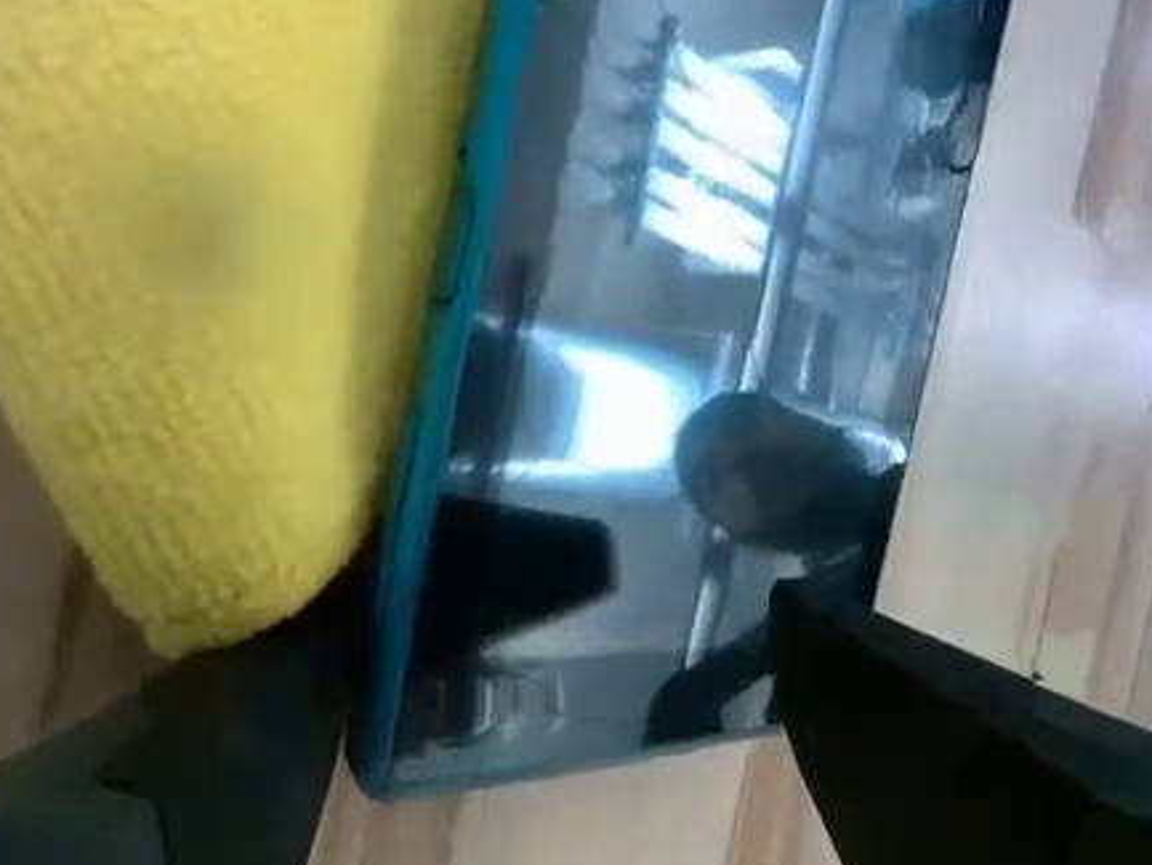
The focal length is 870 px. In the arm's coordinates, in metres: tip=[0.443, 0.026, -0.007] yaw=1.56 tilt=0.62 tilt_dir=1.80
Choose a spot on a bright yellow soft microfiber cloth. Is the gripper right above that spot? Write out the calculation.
Bright yellow soft microfiber cloth: pixel (137, 286)
Going straight down, the gripper lands at: (565, 628)
Gap right in the picture ≈ -0.047 m
Gap up in the picture ≈ 0.042 m
Picture right, in the arm's axes = (cos(yaw), sin(yaw)) = (cos(1.56), sin(1.56)) = (0.011, 1.000)
Picture up, in the arm's axes = (-sin(yaw), cos(yaw)) = (-1.000, 0.011)
Move = gap right × picture right + gap up × picture up = -0.047 × (0.011, 1.000) + 0.042 × (-1.000, 0.011) = (-0.043, -0.047) m
Goal = tip + move = (0.443, 0.026) + (-0.043, -0.047) = (0.400, -0.021) m
Distance to move = √((-0.043)² + (-0.047)²) = 0.064 m
Lined up (within 0.02 m)? 0.064 ≥ 0.02, so no
